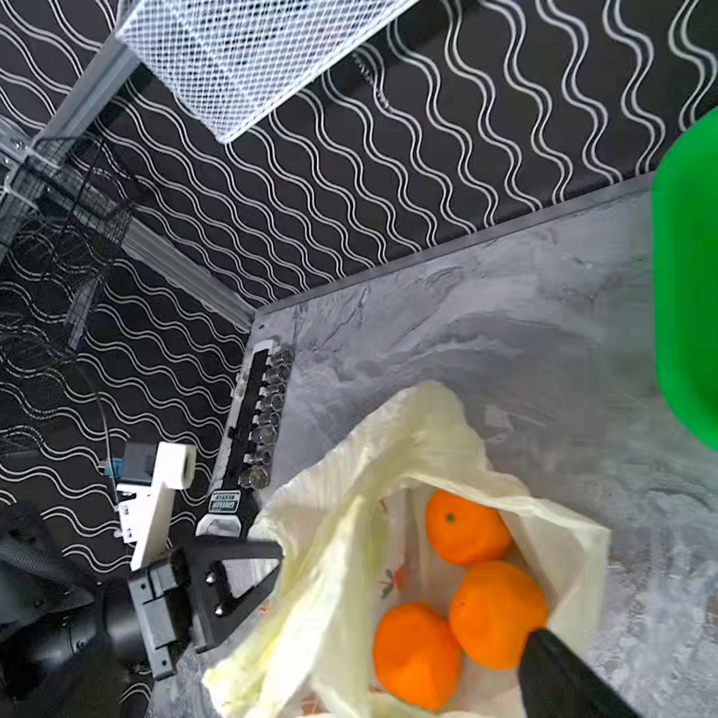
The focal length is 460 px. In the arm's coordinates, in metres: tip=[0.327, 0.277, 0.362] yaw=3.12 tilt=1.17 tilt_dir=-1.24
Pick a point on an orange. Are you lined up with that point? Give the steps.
Orange: at (501, 607)
Going straight down, the gripper lands at: (639, 707)
Offset right in the picture: about -0.063 m
Offset up in the picture: about 0.059 m
Picture right, in the arm's axes = (cos(yaw), sin(yaw)) = (cos(3.12), sin(3.12)) = (-1.000, 0.022)
Picture up, in the arm's axes = (-sin(yaw), cos(yaw)) = (-0.022, -1.000)
Move = offset right * picture right + offset up * picture up = -0.063 * (-1.000, 0.022) + 0.059 * (-0.022, -1.000) = (0.062, -0.060) m
Goal = tip + move = (0.327, 0.277) + (0.062, -0.060) = (0.389, 0.217) m
Length of the move = sqrt(0.062^2 + (-0.060)^2) = 0.086 m
Lined up (within 0.02 m)? 0.086 >= 0.02, so no
